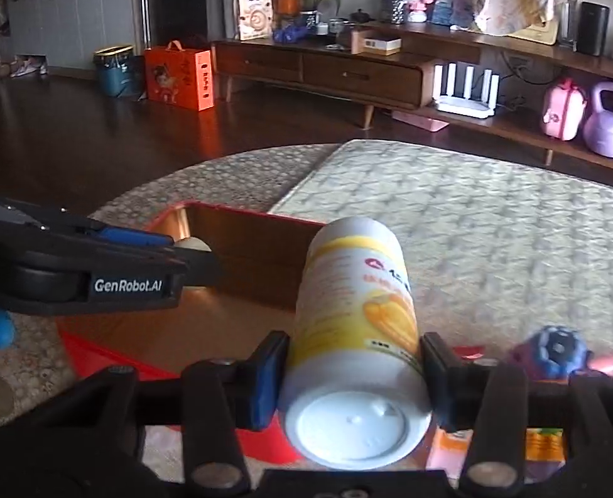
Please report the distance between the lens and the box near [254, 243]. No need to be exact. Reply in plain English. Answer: In this image, the depth of the box near [254, 243] is roughly 42 centimeters.
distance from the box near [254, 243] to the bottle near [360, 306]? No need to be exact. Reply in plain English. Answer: From the box near [254, 243] to the bottle near [360, 306] it is 30 centimeters.
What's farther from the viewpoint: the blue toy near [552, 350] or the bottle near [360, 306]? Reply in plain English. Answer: When the blue toy near [552, 350] and the bottle near [360, 306] are compared by camera distance, the farther is the blue toy.
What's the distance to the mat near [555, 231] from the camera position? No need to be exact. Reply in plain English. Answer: The depth of the mat near [555, 231] is 47 centimeters.
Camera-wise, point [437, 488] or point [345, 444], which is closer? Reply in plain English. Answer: Between point [437, 488] and point [345, 444], the lens is nearest to point [437, 488].
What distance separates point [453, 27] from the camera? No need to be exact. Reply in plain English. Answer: In this image, the depth of point [453, 27] is roughly 169 centimeters.
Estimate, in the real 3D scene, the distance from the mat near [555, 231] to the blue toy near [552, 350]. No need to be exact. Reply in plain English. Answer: The vector from the mat near [555, 231] to the blue toy near [552, 350] has a length of 24 centimeters.
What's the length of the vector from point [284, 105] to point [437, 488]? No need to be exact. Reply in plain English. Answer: distance from point [284, 105] to point [437, 488] is roughly 237 centimeters
